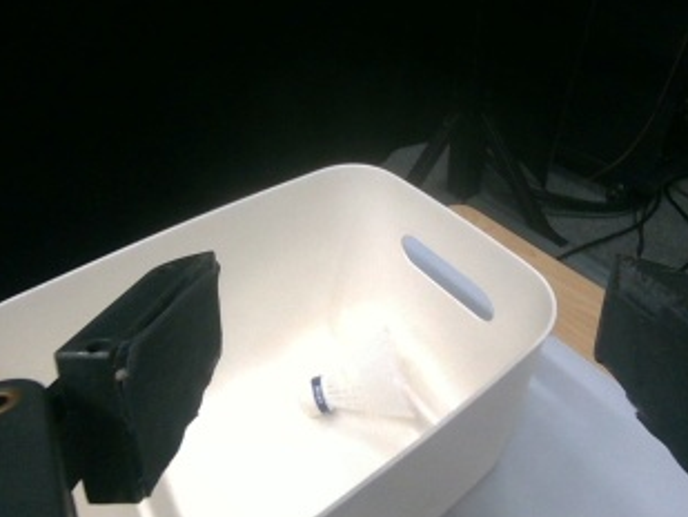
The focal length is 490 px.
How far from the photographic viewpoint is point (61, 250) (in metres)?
1.13

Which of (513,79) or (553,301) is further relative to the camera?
(513,79)

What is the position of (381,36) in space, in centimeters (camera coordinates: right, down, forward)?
(10.3, -59.6, 129.1)

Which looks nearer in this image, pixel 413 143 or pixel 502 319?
pixel 502 319

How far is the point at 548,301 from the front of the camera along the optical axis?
22.5 cm

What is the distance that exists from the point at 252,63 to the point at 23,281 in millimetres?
726

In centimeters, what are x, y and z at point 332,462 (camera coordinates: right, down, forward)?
(-0.7, 13.4, 32.0)

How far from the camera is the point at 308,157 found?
1376mm

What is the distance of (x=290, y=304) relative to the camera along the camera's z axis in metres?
0.37

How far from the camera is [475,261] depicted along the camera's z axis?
27.4cm

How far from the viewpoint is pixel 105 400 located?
0.06 m

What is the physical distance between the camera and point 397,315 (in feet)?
1.18

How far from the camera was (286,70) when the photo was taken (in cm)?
119.5

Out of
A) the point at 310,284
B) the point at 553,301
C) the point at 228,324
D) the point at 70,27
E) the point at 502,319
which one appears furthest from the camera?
the point at 70,27

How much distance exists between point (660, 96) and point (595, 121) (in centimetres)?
18.3

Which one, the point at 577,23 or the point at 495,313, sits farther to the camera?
the point at 577,23

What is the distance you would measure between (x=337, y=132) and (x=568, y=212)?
2.548ft

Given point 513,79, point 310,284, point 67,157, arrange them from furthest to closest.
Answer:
1. point 513,79
2. point 67,157
3. point 310,284

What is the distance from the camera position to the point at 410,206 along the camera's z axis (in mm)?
305

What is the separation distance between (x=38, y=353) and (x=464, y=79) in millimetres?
1336

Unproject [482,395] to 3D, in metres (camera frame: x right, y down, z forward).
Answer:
(0.055, 0.055, 0.192)

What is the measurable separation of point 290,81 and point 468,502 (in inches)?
44.04

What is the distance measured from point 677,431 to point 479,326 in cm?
22.6
